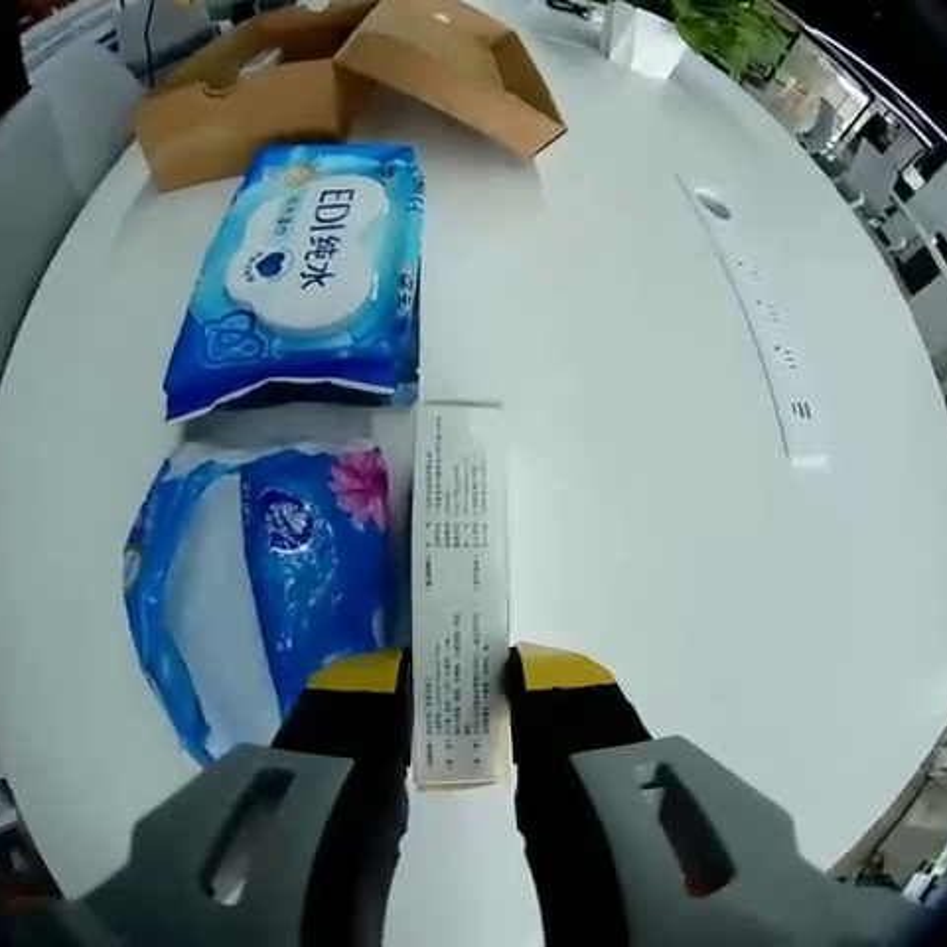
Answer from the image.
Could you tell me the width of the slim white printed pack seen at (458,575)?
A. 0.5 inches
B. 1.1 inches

B.

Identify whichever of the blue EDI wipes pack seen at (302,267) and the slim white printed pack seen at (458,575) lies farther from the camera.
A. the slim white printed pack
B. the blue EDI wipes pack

B.

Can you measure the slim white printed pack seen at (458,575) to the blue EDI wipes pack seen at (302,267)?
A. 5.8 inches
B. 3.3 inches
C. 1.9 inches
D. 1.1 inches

A.

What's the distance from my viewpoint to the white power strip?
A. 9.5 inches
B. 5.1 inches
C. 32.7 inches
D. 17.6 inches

A.

